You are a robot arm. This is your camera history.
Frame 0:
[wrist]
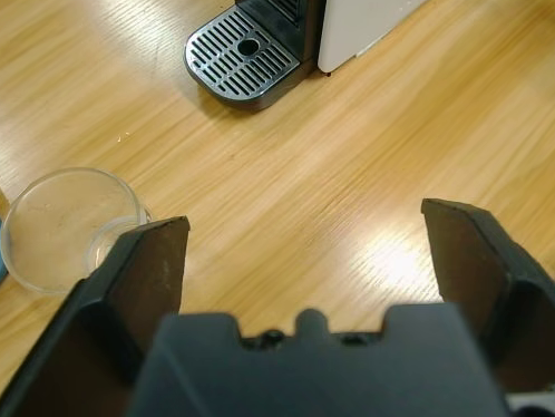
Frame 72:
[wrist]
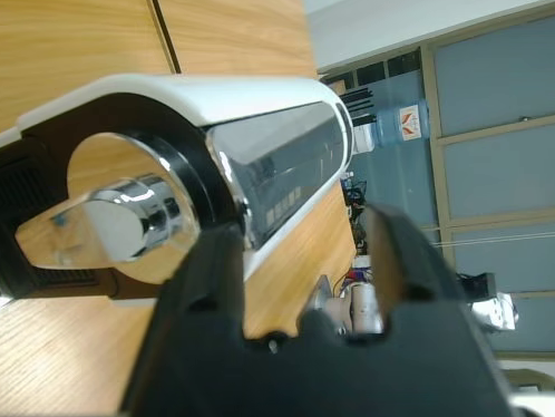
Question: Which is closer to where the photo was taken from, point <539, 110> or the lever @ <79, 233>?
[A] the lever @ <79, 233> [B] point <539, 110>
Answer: [A]

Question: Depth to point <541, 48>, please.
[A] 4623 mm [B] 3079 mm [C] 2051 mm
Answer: [C]

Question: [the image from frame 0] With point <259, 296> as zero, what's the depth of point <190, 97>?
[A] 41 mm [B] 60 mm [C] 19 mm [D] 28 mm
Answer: [B]

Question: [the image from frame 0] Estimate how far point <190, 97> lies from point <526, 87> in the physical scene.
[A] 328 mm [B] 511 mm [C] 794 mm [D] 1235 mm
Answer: [A]

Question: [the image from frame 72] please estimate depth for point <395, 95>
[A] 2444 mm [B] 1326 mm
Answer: [A]

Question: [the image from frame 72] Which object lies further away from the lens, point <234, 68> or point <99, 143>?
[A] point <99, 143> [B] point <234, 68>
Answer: [B]

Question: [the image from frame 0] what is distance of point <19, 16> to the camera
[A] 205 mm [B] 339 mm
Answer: [B]

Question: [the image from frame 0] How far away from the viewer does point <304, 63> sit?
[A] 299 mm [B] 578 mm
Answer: [A]

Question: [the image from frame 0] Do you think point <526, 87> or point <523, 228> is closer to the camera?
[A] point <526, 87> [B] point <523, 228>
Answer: [B]

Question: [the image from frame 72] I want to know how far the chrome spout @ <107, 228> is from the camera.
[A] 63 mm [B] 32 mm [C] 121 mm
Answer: [C]

